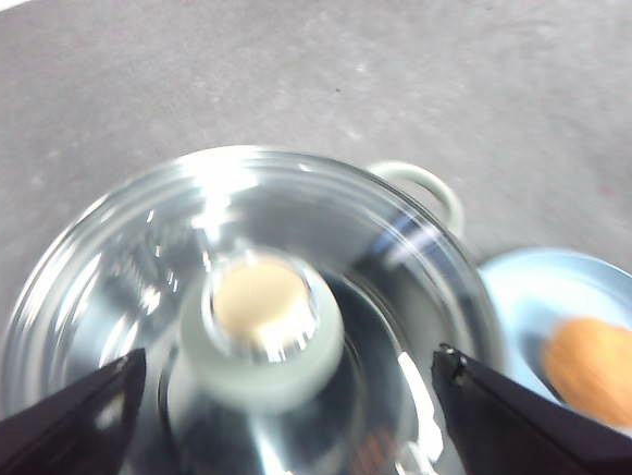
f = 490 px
Out of the lid located at [289, 293] and the orange-brown potato located at [586, 356], the one positioned farther from the gripper's fingertips is the orange-brown potato.
The plate located at [538, 288], when compared with the lid located at [289, 293] in the photo, sits on the right.
Pushing the plate located at [538, 288] to the lid located at [289, 293] moves it, in depth from the camera, closer
